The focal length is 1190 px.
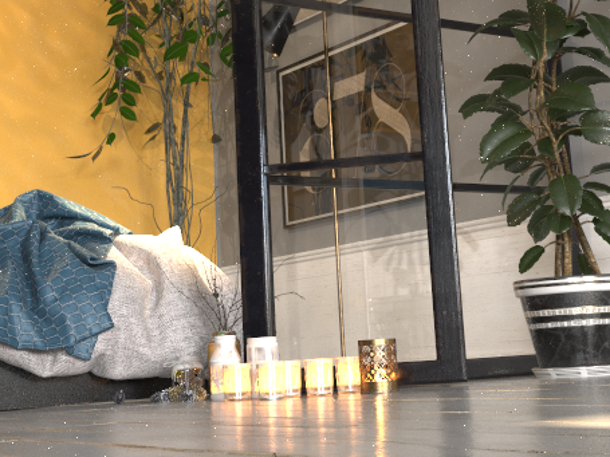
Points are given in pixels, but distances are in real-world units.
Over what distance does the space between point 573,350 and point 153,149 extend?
334 cm

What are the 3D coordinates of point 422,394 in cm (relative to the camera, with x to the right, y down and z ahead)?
(29, 40, 295)

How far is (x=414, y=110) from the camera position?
137 inches

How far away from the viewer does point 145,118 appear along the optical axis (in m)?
6.39

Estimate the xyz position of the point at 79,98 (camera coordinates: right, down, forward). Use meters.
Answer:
(-1.17, -0.68, 6.20)

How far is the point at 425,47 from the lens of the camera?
11.4 ft

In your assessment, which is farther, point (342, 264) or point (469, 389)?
point (342, 264)

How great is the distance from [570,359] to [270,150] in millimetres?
1093

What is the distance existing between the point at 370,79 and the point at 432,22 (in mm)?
253

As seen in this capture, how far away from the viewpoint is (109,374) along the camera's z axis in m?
3.71

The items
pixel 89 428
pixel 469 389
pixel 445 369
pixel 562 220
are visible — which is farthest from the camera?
pixel 562 220

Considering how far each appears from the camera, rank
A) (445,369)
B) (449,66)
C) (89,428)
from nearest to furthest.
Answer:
(89,428), (445,369), (449,66)

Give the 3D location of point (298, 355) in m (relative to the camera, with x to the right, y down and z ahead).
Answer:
(-0.02, 0.36, 3.50)

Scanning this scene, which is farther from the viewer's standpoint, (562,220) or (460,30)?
(460,30)

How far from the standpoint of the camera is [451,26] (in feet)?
13.5

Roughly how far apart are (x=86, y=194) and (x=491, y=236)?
273 centimetres

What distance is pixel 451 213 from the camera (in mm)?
3427

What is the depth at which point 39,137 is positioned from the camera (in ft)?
19.9

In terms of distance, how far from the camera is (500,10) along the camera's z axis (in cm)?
425

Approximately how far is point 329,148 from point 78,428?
1.43 m

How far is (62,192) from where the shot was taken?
20.0 feet

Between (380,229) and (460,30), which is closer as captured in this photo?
(380,229)

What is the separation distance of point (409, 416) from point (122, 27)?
4.02m
